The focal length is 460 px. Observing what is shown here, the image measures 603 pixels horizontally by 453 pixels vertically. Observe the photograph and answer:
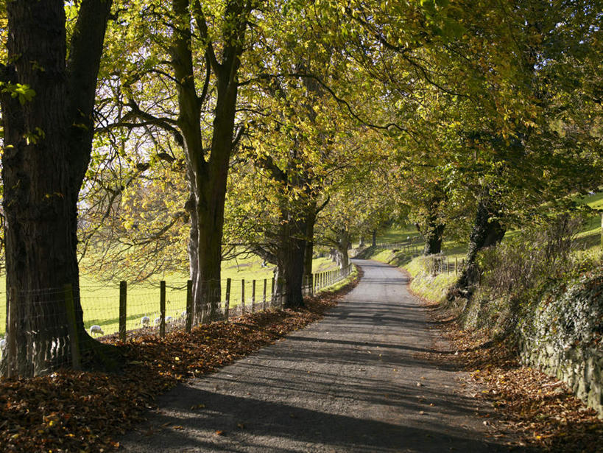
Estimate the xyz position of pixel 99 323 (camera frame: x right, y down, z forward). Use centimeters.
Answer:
(-1352, 649, 3088)

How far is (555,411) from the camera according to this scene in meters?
6.19

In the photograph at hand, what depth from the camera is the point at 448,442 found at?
536 cm

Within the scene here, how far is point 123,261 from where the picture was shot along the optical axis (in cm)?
1752

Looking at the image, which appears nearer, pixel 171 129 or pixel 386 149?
pixel 171 129

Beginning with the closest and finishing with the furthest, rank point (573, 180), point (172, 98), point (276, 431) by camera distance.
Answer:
point (276, 431) → point (573, 180) → point (172, 98)

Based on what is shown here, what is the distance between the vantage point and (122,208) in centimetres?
1738

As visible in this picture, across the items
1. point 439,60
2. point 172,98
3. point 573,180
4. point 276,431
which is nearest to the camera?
point 276,431

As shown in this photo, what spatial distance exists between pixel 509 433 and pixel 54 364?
241 inches

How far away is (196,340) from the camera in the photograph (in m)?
10.1

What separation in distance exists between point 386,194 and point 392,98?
13.2m

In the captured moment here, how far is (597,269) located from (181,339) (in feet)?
26.1

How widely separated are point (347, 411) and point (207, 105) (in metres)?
12.6

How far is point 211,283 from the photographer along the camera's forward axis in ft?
40.6

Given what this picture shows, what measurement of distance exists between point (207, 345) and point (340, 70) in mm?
6834

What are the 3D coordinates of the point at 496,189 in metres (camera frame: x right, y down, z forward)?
(5.83, -1.10, 13.82)

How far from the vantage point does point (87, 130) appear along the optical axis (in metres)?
7.00

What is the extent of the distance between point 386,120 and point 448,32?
14.0 metres

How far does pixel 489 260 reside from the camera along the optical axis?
1447 centimetres

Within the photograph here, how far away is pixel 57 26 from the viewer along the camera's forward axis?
645cm

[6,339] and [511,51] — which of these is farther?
[511,51]

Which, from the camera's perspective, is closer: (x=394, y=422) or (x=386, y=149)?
(x=394, y=422)

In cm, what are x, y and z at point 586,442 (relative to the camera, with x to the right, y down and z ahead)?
(316, 239, 512)
